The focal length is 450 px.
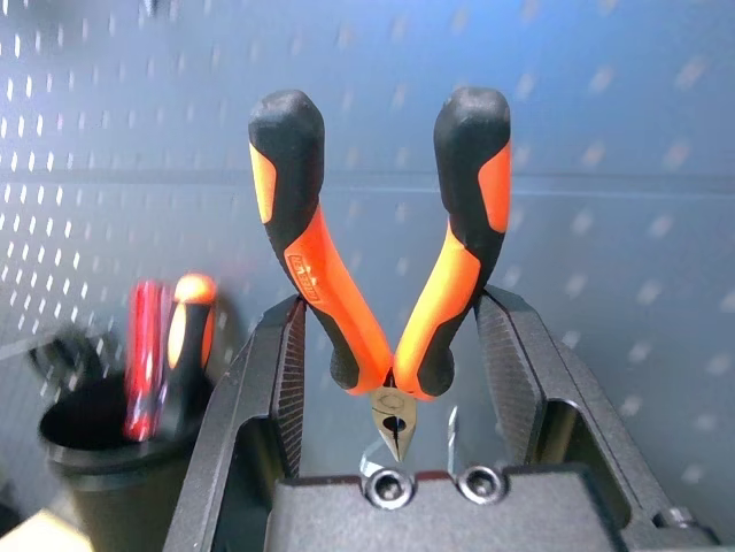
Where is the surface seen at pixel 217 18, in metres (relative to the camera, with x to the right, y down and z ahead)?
(-0.075, -0.135, 0.235)

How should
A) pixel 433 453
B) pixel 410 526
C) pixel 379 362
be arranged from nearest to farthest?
pixel 410 526, pixel 379 362, pixel 433 453

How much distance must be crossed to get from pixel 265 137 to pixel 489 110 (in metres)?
0.045

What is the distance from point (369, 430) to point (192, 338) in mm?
116

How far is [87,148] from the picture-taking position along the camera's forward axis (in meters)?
0.298

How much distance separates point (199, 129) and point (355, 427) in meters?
0.193

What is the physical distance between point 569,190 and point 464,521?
0.152 m

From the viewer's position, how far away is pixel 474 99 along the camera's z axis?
9.0 cm

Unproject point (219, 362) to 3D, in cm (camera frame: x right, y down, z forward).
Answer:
(-9.0, 5.5, 28.8)

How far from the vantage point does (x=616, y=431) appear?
8.5 cm

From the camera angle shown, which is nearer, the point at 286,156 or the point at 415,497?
the point at 415,497

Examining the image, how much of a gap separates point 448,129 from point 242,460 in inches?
3.07

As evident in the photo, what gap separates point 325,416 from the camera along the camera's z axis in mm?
278

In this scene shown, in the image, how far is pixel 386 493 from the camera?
6.9cm

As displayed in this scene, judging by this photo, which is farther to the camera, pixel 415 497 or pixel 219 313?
pixel 219 313

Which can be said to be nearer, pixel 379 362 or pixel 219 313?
pixel 379 362

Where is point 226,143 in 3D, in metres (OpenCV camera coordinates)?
(-0.073, -0.072, 0.245)

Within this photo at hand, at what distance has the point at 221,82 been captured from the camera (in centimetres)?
24.1

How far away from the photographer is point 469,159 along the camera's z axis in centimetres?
9.4

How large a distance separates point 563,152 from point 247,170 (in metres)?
0.156

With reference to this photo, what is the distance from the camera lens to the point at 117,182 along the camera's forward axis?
0.944 ft

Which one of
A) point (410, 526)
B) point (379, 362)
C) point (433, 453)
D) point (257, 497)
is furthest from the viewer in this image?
point (433, 453)

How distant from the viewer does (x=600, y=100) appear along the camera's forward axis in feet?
0.541
